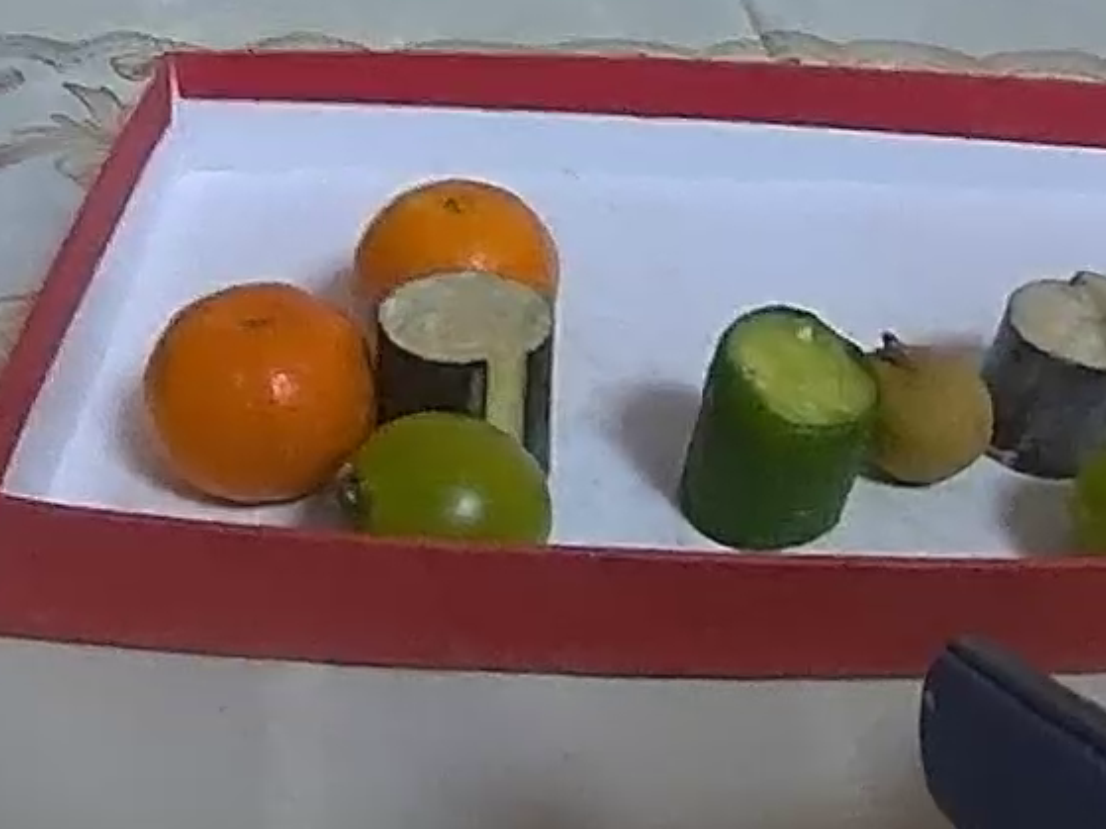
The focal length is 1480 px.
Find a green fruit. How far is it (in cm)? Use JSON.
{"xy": [463, 477], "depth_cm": 24.5}
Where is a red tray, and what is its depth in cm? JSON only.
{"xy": [244, 167], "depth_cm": 39.3}
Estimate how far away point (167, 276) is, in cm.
35.3
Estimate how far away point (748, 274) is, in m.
0.36
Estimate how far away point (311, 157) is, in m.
0.39
